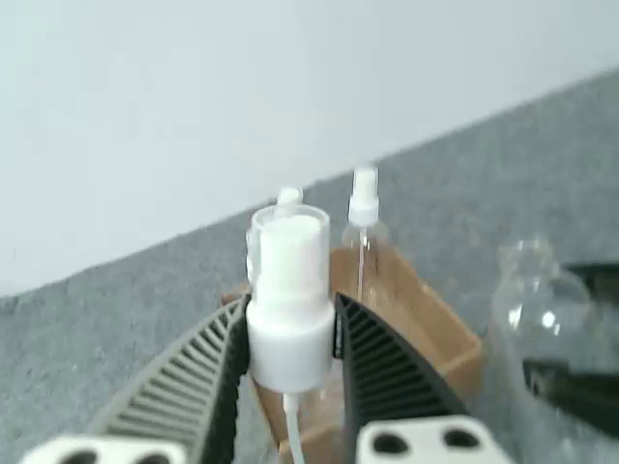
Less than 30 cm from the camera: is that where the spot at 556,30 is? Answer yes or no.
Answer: No.
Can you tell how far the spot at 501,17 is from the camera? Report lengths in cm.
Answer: 55.6 cm.
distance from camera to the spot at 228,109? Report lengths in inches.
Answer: 19.8 in.
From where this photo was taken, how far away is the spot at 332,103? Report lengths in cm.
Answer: 54.5 cm.
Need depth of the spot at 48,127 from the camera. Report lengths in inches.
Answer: 17.7 in.
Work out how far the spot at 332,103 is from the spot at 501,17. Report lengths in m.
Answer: 0.243 m.
